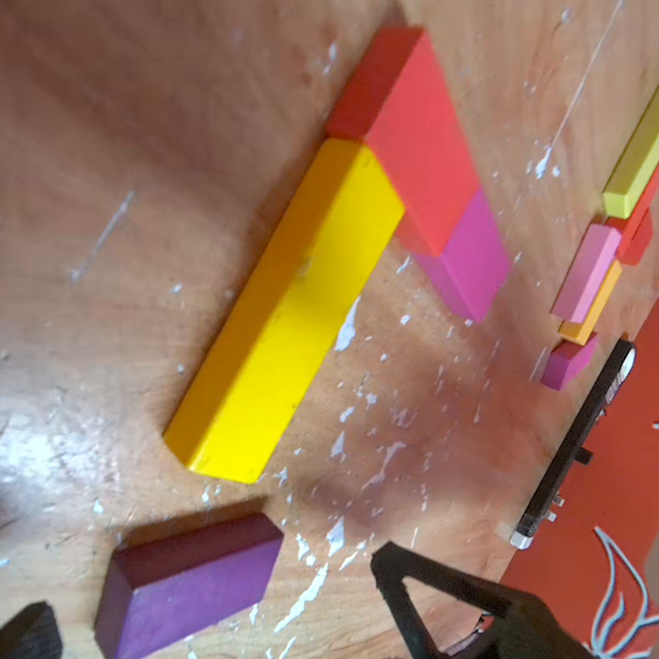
<question>Which lies at a shorter distance from the camera: the long yellow block at column 575, row 334 or the magenta rectangular block at column 182, row 582?</question>
<answer>the magenta rectangular block</answer>
<question>please estimate depth for the red block at column 394, row 111
Roughly is fine. Spell it out.</question>
<answer>one hundred fifteen millimetres</answer>
<question>Looking at this picture, how long is the magenta rectangular block at column 182, row 582? Roughly is fine. Spell it out.</question>
<answer>sixty-three millimetres</answer>
